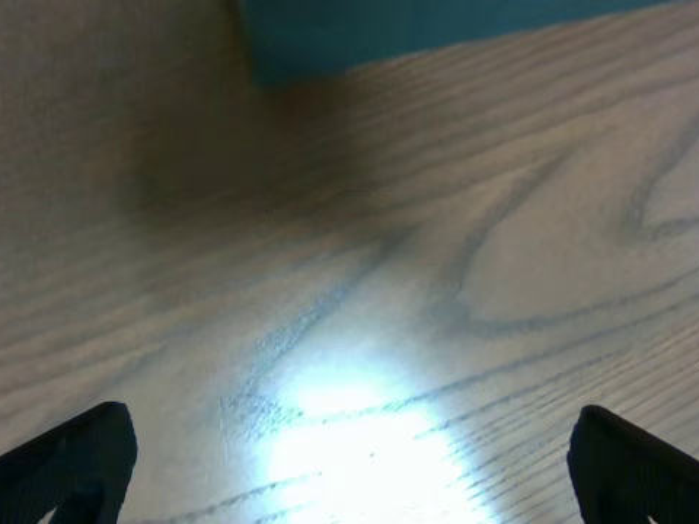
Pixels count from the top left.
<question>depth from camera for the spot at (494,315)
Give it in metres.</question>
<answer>Approx. 0.212 metres</answer>
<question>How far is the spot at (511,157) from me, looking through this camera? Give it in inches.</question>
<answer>Approx. 8.3 inches</answer>
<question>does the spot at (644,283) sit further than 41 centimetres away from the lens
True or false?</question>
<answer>False</answer>
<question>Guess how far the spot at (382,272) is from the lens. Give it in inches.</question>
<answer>Approx. 8.0 inches</answer>
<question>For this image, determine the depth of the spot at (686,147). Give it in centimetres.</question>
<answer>Approx. 22.1 centimetres</answer>
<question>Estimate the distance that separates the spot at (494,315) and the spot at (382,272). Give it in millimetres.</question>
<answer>Approx. 55 millimetres</answer>
